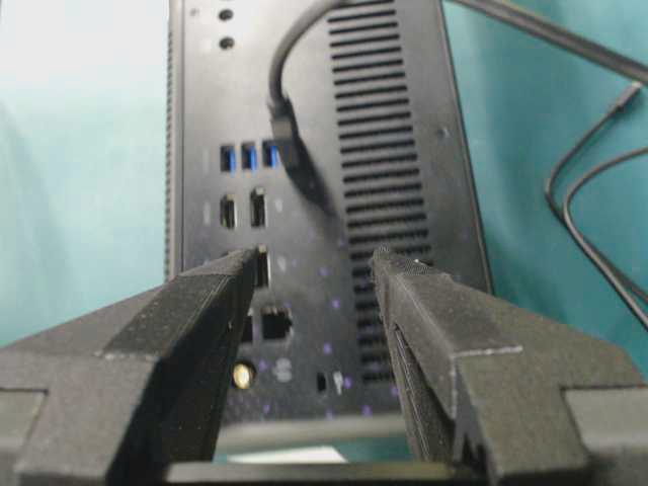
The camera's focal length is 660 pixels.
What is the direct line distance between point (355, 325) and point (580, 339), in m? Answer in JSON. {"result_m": 0.144}
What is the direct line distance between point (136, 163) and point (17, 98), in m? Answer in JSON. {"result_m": 0.115}
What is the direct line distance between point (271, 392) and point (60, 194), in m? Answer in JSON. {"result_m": 0.310}
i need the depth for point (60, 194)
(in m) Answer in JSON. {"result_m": 0.471}
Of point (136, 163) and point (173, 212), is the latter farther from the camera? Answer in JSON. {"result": false}
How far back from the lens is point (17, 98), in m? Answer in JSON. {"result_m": 0.502}
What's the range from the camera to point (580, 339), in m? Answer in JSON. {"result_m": 0.092}
